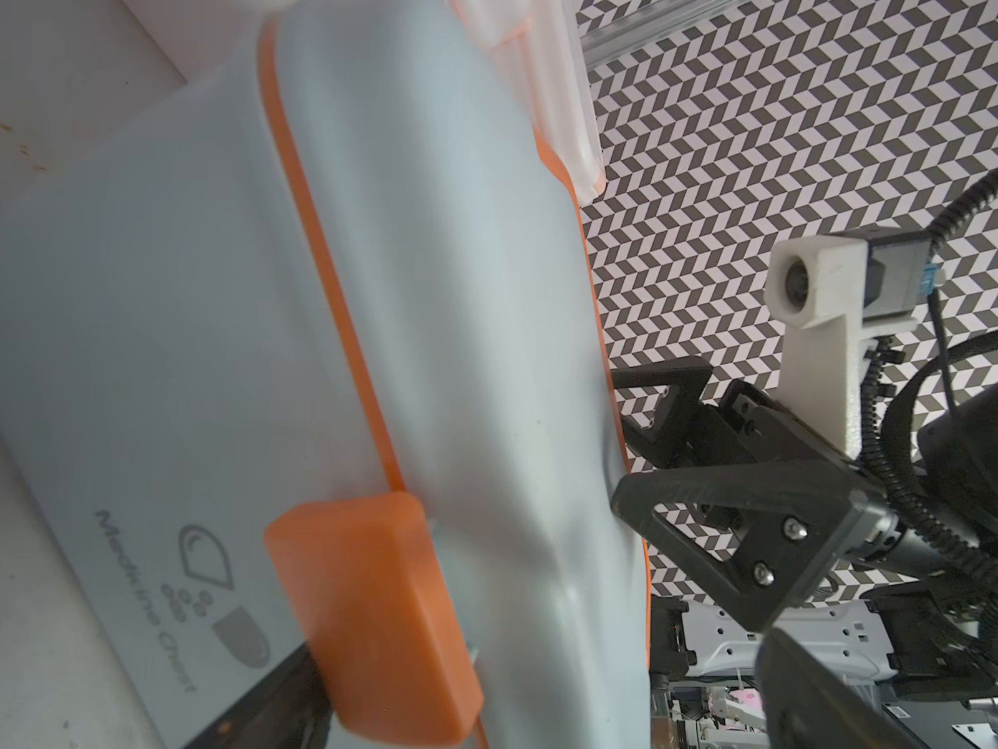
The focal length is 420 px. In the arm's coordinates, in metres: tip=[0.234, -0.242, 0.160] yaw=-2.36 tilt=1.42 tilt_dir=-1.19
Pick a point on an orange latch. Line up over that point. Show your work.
Orange latch: at (372, 616)
Going straight down, the gripper lands at: (216, 661)
Gap right in the image ≈ -0.035 m (measured in the arm's xy plane; from this camera angle, the point appears right of the landing spot)
Gap up in the image ≈ -0.003 m
Image right, in the arm's axes = (cos(yaw), sin(yaw)) = (cos(-2.36), sin(-2.36)) = (-0.710, -0.704)
Image up, in the arm's axes = (-sin(yaw), cos(yaw)) = (0.704, -0.710)
Move = gap right · image right + gap up · image up = -0.035 · (-0.710, -0.704) + (-0.003) · (0.704, -0.710) = (0.023, 0.027) m
Target = tip + move = (0.234, -0.242) + (0.023, 0.027) = (0.257, -0.215) m
Distance to move = √(0.023² + 0.027²) = 0.035 m
Lined up to begin with (within 0.02 m)? 0.035 ≥ 0.02, so no
